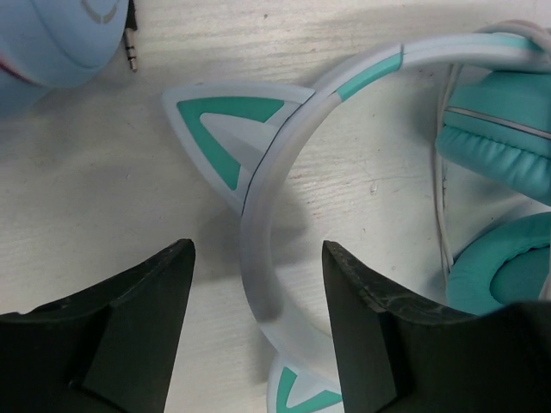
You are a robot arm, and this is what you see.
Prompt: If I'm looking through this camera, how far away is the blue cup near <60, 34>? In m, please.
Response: roughly 0.077 metres

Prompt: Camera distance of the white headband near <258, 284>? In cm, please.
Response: roughly 14.0 centimetres

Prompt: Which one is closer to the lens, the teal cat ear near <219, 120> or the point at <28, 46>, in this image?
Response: the point at <28, 46>

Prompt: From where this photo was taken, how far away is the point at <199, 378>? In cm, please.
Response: roughly 18.7 centimetres

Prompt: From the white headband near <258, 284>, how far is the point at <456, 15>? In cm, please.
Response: roughly 14.4 centimetres

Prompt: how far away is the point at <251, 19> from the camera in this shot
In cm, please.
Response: roughly 13.2 centimetres

